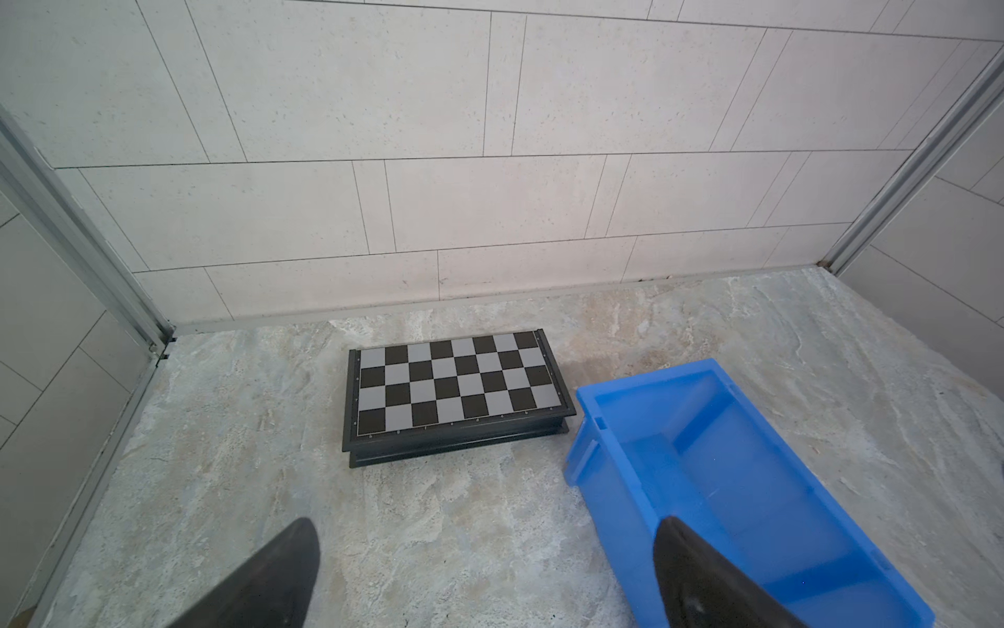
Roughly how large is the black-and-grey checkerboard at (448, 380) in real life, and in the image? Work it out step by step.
True size ≈ 21.6 cm
Edge pixels: (358, 393), (547, 367)
Apparent size = √((547 - 358)² + (393 - 367)²) = 191 px
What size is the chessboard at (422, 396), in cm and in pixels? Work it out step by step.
True size ≈ 23.8 cm
Edge pixels: (346, 409), (560, 375)
Apparent size = √((560 - 346)² + (409 - 375)²) = 217 px
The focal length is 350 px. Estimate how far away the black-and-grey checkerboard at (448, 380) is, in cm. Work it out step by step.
Distance = focal length · true size / apparent size = 350 · 21.6 / 191 = 39.6 cm
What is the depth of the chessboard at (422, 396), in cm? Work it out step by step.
Distance = focal length · true size / apparent size = 350 · 23.8 / 217 = 38.4 cm
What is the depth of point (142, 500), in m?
0.332
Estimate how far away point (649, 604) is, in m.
0.271
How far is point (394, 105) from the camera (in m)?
0.380
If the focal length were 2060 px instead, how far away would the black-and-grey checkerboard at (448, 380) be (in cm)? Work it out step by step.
Distance = focal length · true size / apparent size = 2060 · 21.6 / 191 = 233.0 cm
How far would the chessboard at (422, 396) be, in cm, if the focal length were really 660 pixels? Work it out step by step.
Distance = focal length · true size / apparent size = 660 · 23.8 / 217 = 72.4 cm
